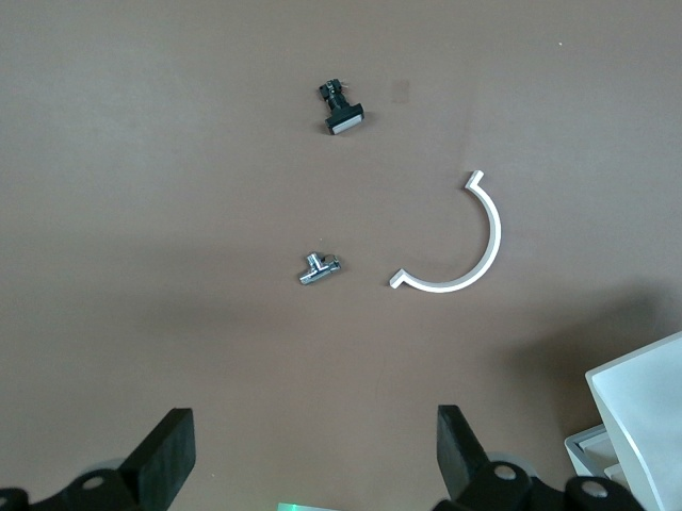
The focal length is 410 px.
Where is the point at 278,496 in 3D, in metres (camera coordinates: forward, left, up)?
(0.651, 0.104, -0.376)

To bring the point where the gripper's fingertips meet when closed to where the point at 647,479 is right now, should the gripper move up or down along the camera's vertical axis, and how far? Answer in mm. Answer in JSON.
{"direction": "down", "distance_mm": 156}

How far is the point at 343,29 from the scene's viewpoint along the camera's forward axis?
1.750 feet

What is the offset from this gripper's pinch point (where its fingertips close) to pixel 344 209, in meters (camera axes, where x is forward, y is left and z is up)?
(0.408, -0.011, 0.133)

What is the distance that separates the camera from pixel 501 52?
1.752 ft

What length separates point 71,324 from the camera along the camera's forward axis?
61.0 cm

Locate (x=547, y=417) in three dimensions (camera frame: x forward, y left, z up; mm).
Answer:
(619, -306, -238)

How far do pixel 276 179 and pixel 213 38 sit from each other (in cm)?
19.9

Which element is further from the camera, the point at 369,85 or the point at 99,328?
the point at 99,328

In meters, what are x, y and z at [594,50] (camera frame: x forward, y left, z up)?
(0.531, -0.324, 0.272)

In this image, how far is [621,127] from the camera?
0.546 m

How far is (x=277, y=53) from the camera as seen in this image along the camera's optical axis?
54.0 cm

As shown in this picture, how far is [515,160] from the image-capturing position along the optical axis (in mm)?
556

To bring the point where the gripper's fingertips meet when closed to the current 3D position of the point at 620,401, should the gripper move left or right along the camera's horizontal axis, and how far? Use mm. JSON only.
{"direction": "right", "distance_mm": 314}

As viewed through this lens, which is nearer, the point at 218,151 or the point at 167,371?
the point at 218,151

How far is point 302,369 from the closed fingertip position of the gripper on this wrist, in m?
0.464

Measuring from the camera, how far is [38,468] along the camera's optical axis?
2.135ft

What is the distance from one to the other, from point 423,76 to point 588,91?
21.9 centimetres

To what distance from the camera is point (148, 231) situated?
22.98 inches

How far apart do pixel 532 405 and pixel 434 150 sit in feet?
1.326

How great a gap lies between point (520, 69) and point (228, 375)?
591mm

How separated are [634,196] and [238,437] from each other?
2.206ft

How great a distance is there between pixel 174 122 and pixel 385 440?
55.3 cm

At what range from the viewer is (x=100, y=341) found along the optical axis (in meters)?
0.613
